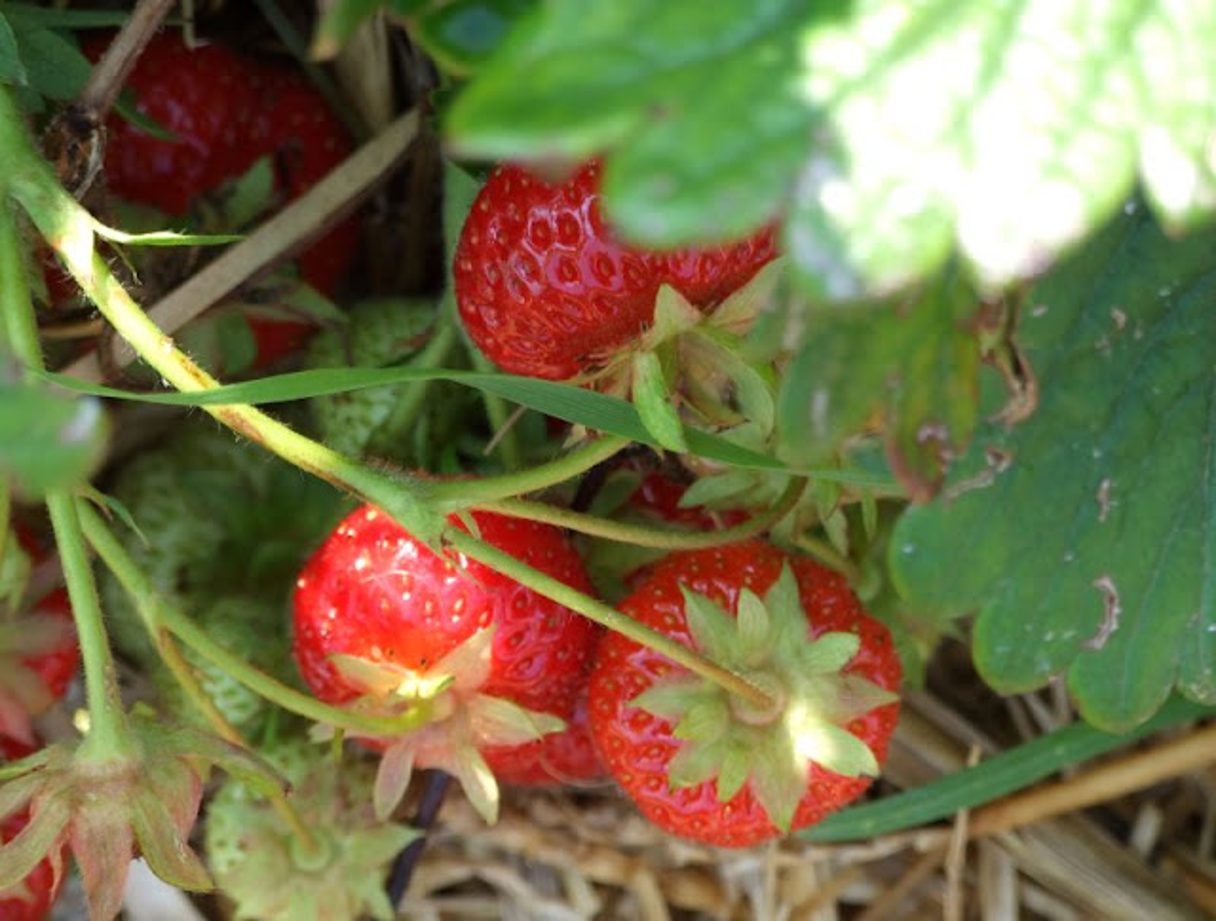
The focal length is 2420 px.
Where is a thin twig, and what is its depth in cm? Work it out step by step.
Pixel: (274, 236)
Edges: (73, 376), (415, 130)
Span in pixels = √((415 − 73)² + (376 − 130)²) = 421 px
Actual span ≈ 4.7 cm
Distance from the camera = focal length × actual span / span in pixels = 2420 × 4.7 / 421 = 27.0 cm
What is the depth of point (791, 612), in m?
0.250
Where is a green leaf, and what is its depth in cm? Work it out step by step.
Pixel: (487, 382)
Edges: (38, 375), (890, 481)
Span in pixels = √((890 − 38)² + (481 − 375)²) = 859 px
Actual span ≈ 8.1 cm
Distance from the camera = focal length × actual span / span in pixels = 2420 × 8.1 / 859 = 22.8 cm
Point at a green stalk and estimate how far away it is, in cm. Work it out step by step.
Pixel: (225, 657)
Edges: (80, 517), (399, 733)
Span in pixels = √((399 − 80)² + (733 − 517)²) = 385 px
Actual span ≈ 3.7 cm
Distance from the camera = focal length × actual span / span in pixels = 2420 × 3.7 / 385 = 23.3 cm
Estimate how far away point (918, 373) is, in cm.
19.4
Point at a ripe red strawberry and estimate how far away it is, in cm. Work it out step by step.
Pixel: (227, 147)
Edges: (109, 37), (337, 287)
Span in pixels = √((337 − 109)² + (287 − 37)²) = 338 px
Actual span ≈ 3.9 cm
Distance from the camera = focal length × actual span / span in pixels = 2420 × 3.9 / 338 = 27.9 cm
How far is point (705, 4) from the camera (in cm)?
18.1
